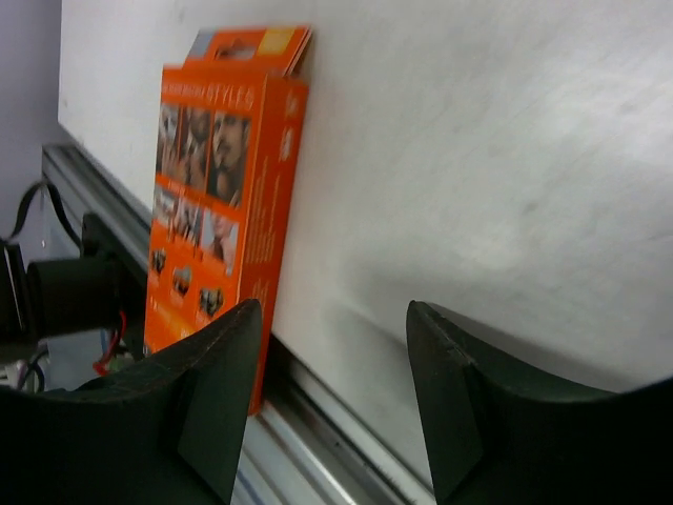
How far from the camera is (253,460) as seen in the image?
23.5 centimetres

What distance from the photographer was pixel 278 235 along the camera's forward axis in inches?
7.78

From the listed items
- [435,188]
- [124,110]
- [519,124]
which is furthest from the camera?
[124,110]

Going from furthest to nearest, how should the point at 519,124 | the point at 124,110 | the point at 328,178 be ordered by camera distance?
the point at 124,110
the point at 328,178
the point at 519,124

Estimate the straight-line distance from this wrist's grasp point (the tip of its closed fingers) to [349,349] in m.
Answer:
0.038

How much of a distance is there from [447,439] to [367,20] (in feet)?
0.485

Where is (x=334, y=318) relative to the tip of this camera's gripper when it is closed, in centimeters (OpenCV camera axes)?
(0.3, 1.1, 3.3)

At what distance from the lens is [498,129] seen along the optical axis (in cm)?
12.7

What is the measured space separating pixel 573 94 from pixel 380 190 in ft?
0.232

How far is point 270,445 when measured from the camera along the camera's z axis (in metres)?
0.222

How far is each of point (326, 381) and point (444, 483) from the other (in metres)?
0.094

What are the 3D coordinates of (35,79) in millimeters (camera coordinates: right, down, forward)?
(-353, -202, 482)

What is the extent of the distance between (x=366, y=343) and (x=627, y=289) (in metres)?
0.094

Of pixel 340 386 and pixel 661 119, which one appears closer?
pixel 661 119

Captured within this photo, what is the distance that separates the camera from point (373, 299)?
166 millimetres

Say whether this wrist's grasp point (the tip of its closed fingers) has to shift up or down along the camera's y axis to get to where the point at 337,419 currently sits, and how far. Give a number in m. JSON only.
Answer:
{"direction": "down", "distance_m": 0.057}

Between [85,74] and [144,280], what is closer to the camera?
[144,280]

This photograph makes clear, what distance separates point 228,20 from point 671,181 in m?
0.217

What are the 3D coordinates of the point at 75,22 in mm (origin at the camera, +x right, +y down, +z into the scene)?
(-258, -227, 407)

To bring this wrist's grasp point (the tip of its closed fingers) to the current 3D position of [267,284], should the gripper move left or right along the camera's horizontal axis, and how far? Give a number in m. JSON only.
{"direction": "left", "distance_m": 0.030}

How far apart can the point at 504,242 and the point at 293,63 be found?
11.7 cm

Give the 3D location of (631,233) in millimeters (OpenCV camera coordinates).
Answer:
(76, -5, 105)

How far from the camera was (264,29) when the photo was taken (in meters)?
0.196

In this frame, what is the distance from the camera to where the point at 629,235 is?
0.344ft

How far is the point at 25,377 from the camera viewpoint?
22.76 inches

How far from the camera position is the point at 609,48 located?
105 millimetres

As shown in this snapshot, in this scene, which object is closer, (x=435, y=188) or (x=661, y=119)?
(x=661, y=119)
